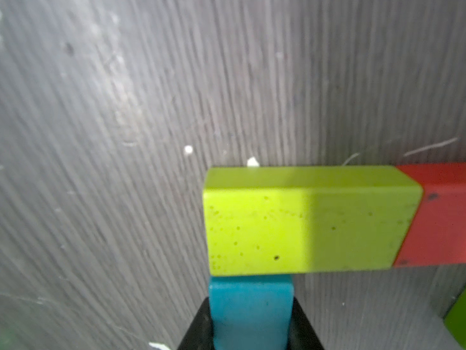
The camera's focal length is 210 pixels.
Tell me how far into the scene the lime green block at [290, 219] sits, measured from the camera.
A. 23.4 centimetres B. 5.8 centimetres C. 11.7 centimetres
B
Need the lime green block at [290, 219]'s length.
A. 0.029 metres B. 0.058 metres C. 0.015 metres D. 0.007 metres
B
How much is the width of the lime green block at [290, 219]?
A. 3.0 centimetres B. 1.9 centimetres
A
